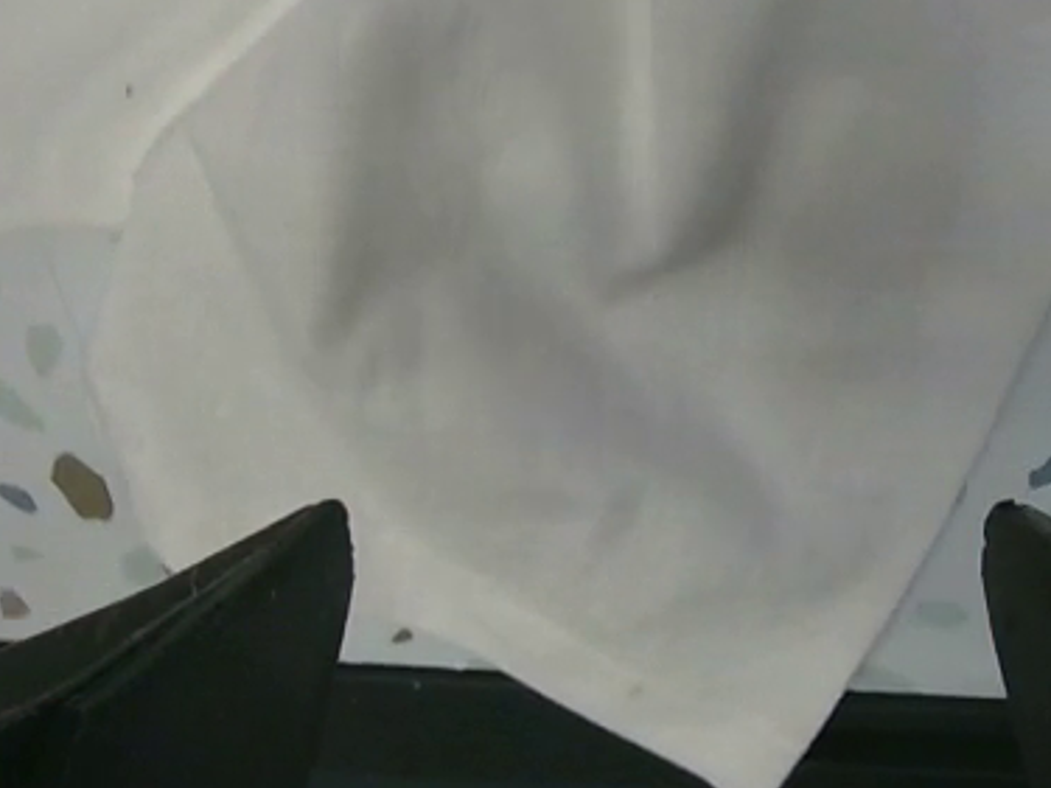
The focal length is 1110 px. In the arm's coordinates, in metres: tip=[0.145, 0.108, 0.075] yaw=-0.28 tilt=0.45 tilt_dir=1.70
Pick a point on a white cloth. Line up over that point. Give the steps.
White cloth: pixel (626, 231)
Spot straight below the gripper: (737, 332)
Gap right in the image: about -0.021 m
Gap up in the image: about 0.020 m
Image right, in the arm's axes = (cos(yaw), sin(yaw)) = (cos(-0.28), sin(-0.28)) = (0.961, -0.276)
Image up, in the arm's axes = (-sin(yaw), cos(yaw)) = (0.276, 0.961)
Move = gap right * image right + gap up * image up = -0.021 * (0.961, -0.276) + 0.020 * (0.276, 0.961) = (-0.015, 0.025) m
Goal = tip + move = (0.145, 0.108) + (-0.015, 0.025) = (0.130, 0.133) m
Distance to move = sqrt((-0.015)^2 + 0.025^2) = 0.029 m
Lined up before the move (within 0.02 m)? 0.029 >= 0.02, so no
